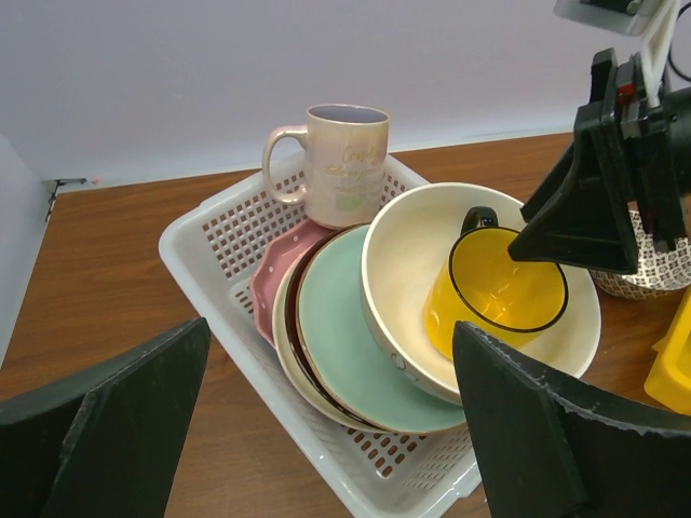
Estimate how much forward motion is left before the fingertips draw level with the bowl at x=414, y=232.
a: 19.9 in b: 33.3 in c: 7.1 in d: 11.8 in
c
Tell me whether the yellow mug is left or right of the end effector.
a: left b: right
b
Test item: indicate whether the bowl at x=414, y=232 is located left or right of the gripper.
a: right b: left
a
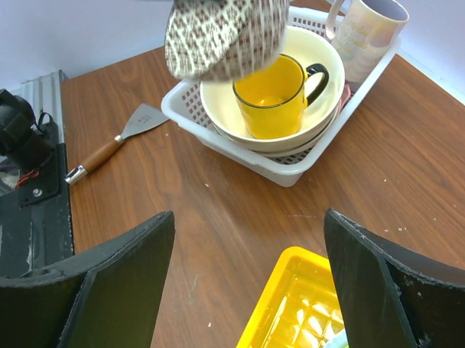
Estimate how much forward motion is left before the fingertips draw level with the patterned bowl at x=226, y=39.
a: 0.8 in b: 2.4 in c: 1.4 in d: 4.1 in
d
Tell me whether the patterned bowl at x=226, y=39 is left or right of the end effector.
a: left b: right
a
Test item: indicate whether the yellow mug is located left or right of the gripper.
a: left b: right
b
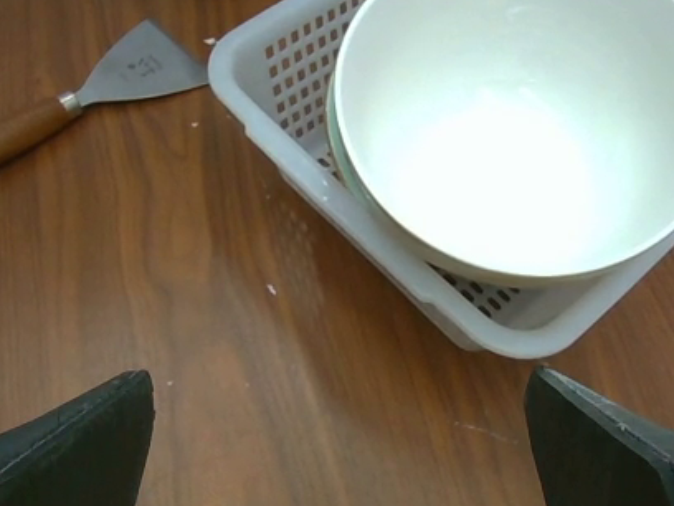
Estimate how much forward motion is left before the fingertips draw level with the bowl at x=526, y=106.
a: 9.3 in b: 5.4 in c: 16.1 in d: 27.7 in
a
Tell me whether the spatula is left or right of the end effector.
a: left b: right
a
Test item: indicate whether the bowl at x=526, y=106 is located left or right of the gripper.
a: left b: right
b
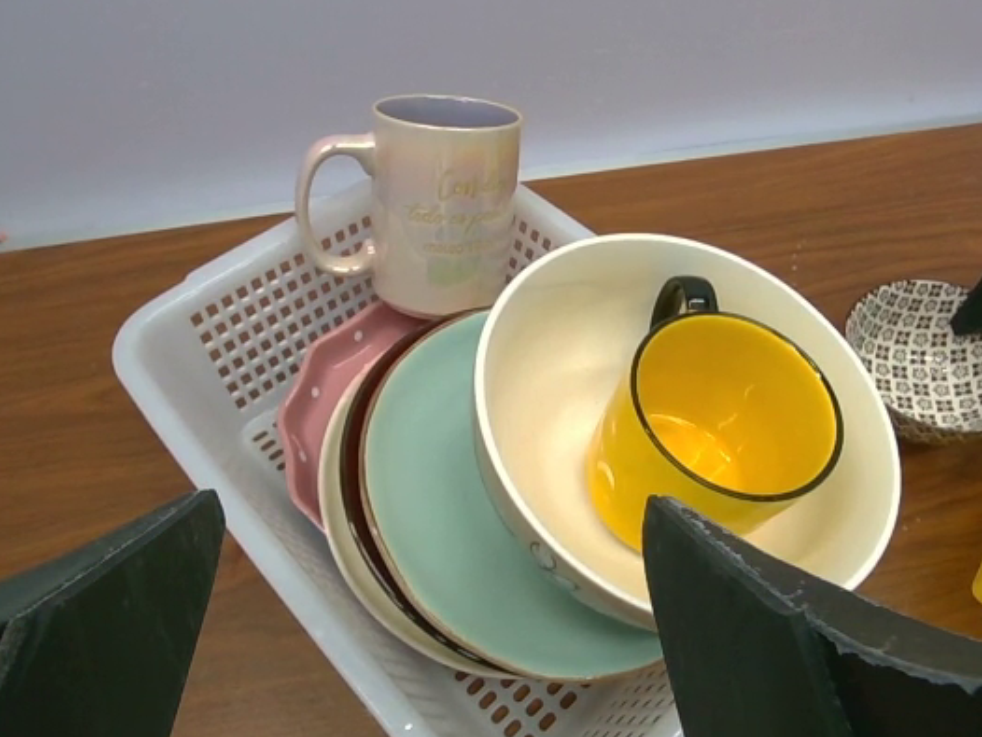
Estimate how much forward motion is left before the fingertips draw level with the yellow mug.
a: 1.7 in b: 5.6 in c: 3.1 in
b
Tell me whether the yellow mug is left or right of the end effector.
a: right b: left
a
